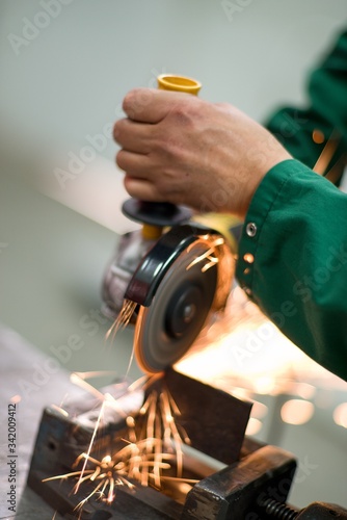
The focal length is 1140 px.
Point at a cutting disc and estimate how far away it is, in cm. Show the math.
Location: (178, 309)
Endpoints: (144, 371), (210, 242)
Apparent size = √((210 - 144)² + (371 - 242)²) = 145 px
Physical size ≈ 11.2 cm
Distance = focal length × physical size / apparent size = 1140 × 11.2 / 145 = 88.1 cm
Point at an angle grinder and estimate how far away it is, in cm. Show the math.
Location: (169, 270)
Endpoints: (159, 370), (190, 79)
Apparent size = √((190 - 159)² + (370 - 79)²) = 293 px
Physical size ≈ 22.8 cm
Distance = focal length × physical size / apparent size = 1140 × 22.8 / 293 = 88.7 cm
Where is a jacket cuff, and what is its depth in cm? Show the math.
Location: (261, 219)
Endpoints: (239, 283), (287, 159)
Apparent size = √((287 - 239)² + (283 - 159)²) = 133 px
Physical size ≈ 10.2 cm
Distance = focal length × physical size / apparent size = 1140 × 10.2 / 133 = 87.4 cm
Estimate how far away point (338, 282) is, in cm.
81.9
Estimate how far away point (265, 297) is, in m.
0.88
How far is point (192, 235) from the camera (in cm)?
85.9
